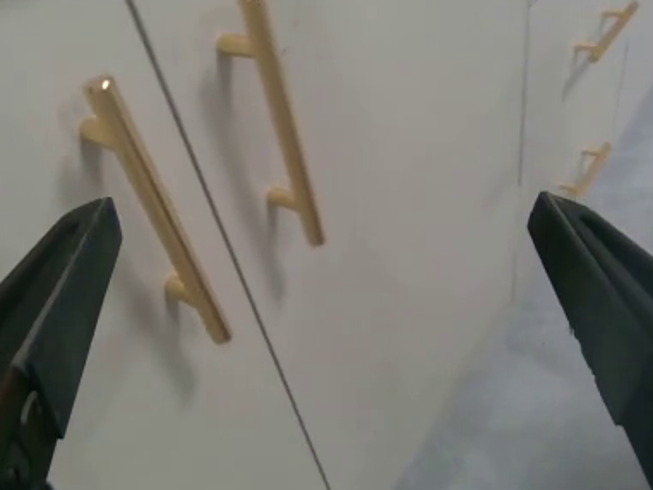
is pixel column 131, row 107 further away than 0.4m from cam No
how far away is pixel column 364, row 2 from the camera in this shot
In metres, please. 0.347
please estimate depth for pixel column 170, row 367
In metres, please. 0.311
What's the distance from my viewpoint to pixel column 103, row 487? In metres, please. 0.296
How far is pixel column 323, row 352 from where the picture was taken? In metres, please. 0.442
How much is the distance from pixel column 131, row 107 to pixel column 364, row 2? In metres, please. 0.180
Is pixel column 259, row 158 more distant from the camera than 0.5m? No
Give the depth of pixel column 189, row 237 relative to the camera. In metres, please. 0.292
